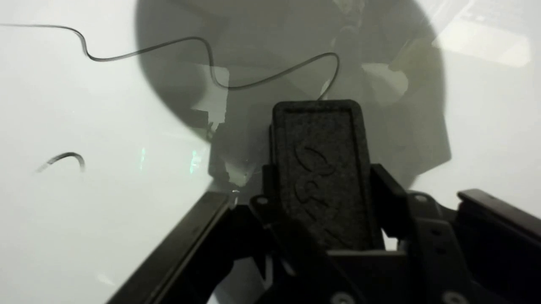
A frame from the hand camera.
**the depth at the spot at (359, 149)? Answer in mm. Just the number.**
155

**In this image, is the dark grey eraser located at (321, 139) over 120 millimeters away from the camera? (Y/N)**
Y

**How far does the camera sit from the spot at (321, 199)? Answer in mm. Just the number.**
146

